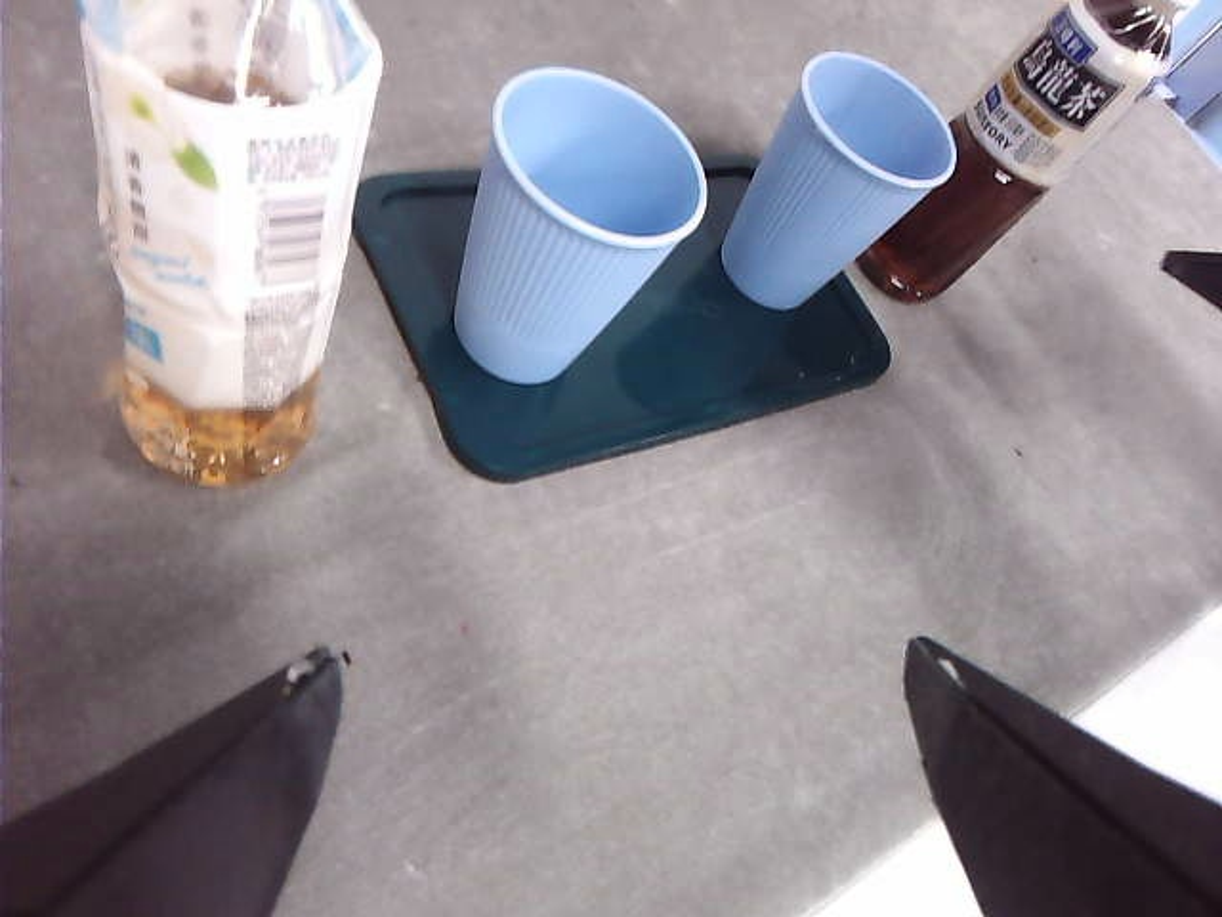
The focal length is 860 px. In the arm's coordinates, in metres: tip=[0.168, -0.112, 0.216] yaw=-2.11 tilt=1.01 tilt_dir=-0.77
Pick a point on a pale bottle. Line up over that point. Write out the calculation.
Pale bottle: pixel (231, 230)
Spot straight below the gripper: (412, 892)
Offset right in the picture ≈ -0.081 m
Offset up in the picture ≈ 0.117 m
Picture right, in the arm's axes = (cos(yaw), sin(yaw)) = (cos(-2.11), sin(-2.11)) = (-0.513, -0.858)
Picture up, in the arm's axes = (-sin(yaw), cos(yaw)) = (0.858, -0.513)
Move = offset right × picture right + offset up × picture up = -0.081 × (-0.513, -0.858) + 0.117 × (0.858, -0.513) = (0.142, 0.009) m
Goal = tip + move = (0.168, -0.112) + (0.142, 0.009) = (0.310, -0.103) m
Length of the move = √(0.142² + 0.009²) = 0.142 m
Lined up already (within 0.02 m)? 0.142 ≥ 0.02, so no
